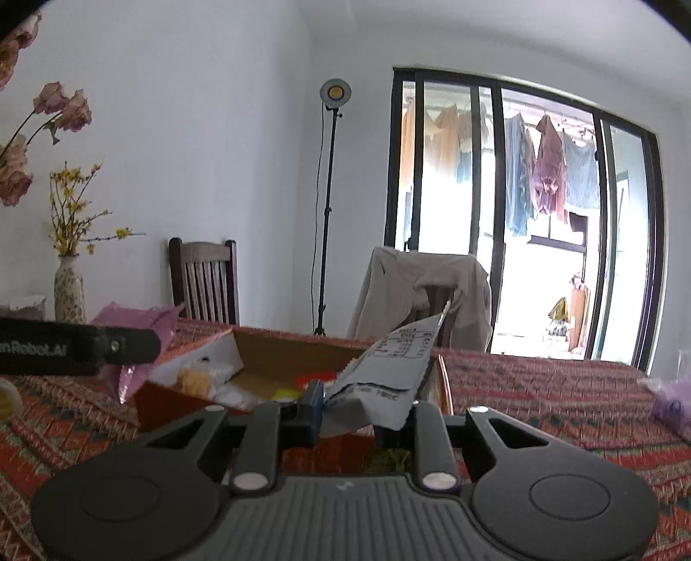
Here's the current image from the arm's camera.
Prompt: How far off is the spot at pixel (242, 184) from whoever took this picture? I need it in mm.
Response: 1329 mm

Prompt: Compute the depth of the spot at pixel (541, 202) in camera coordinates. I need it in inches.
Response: 107.2 in

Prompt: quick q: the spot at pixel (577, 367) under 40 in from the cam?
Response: yep

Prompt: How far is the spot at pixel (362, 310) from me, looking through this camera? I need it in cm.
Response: 129.4 cm

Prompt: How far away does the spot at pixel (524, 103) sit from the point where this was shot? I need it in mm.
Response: 2082 mm

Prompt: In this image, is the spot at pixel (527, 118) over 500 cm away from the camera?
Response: nope

